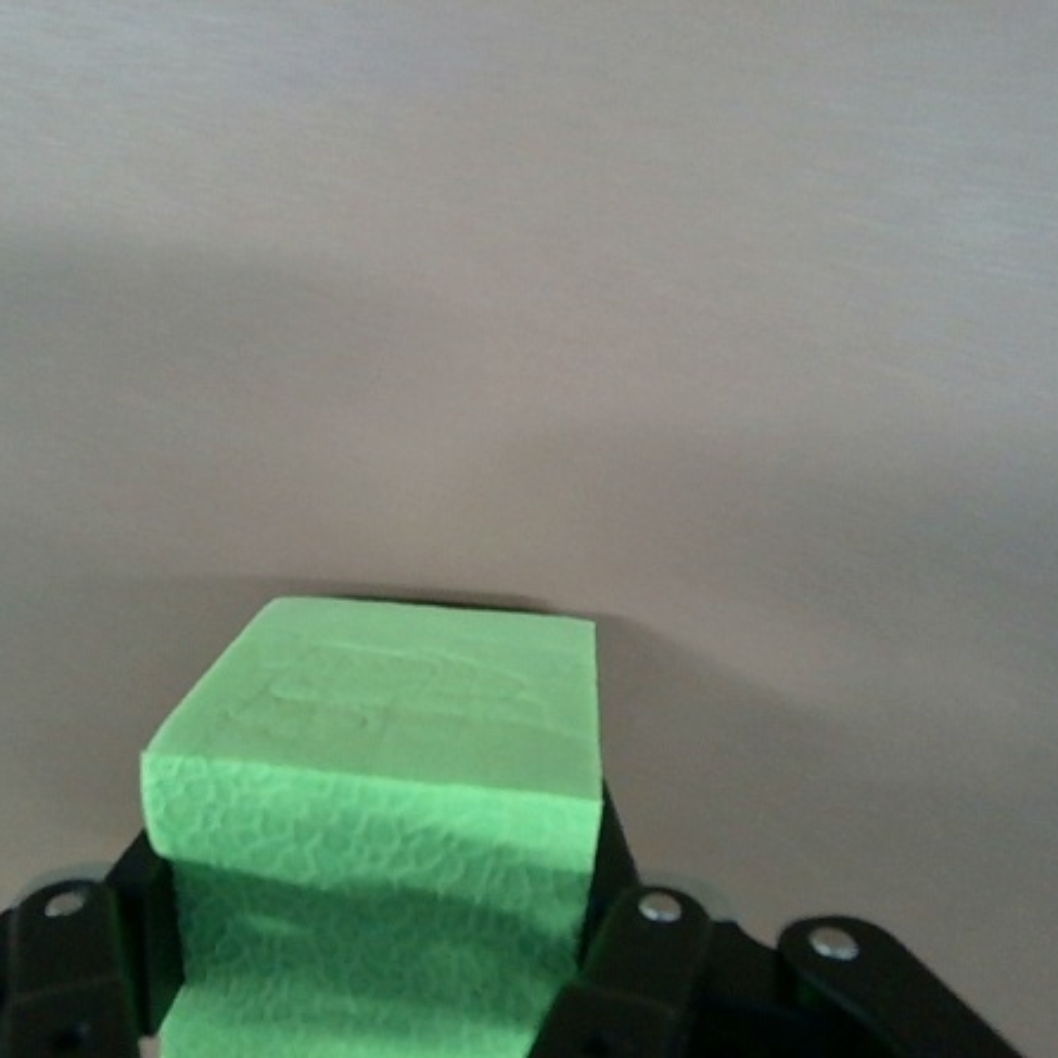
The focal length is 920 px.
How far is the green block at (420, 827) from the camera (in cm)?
12.1
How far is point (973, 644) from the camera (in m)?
0.179
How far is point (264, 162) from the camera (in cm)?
17.0
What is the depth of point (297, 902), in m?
0.122
